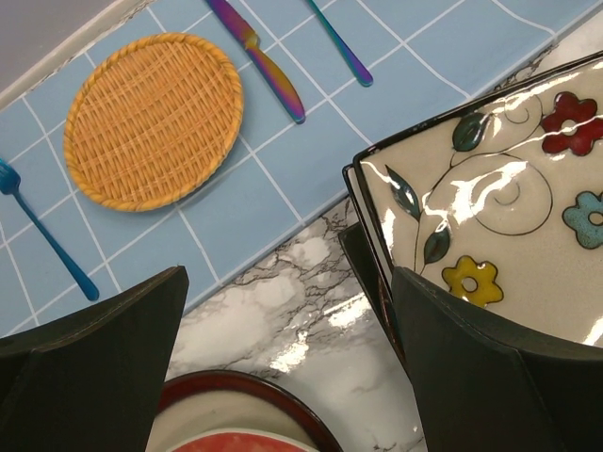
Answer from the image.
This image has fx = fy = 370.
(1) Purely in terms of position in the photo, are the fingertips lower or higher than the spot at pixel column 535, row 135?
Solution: Lower.
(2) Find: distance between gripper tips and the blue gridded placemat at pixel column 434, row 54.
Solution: 264 mm.
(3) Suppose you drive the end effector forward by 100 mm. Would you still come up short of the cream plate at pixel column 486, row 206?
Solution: No.
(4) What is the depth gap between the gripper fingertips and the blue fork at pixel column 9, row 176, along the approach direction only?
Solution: 199 mm.
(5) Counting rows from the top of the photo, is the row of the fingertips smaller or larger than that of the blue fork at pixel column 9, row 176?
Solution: Larger.
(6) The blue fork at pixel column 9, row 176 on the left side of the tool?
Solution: Yes.
